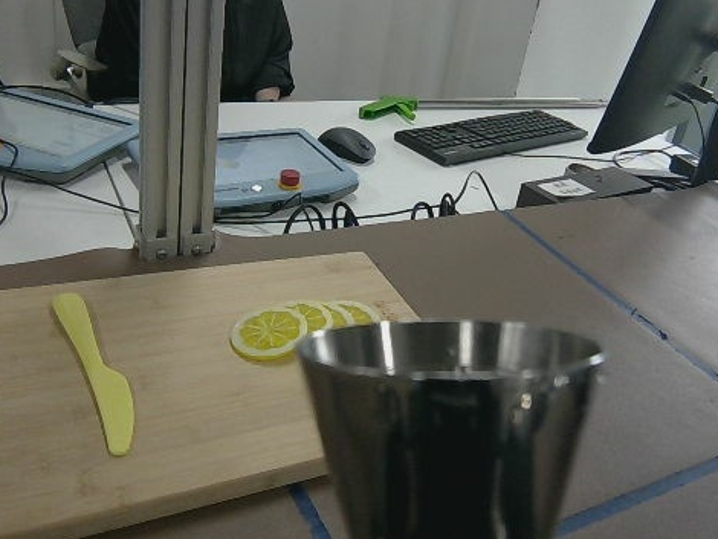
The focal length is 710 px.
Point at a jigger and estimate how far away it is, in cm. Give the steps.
Pixel: (440, 443)
Opposite edges: (324, 451), (573, 451)
Apparent span = 573 − 324 = 249 px
Physical span ≈ 7.5 cm
Depth = focal length × physical span ÷ apparent span = 710 × 7.5 ÷ 249 = 21.4 cm
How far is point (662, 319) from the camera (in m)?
0.705
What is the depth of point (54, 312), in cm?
53.4
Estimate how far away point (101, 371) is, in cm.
48.2
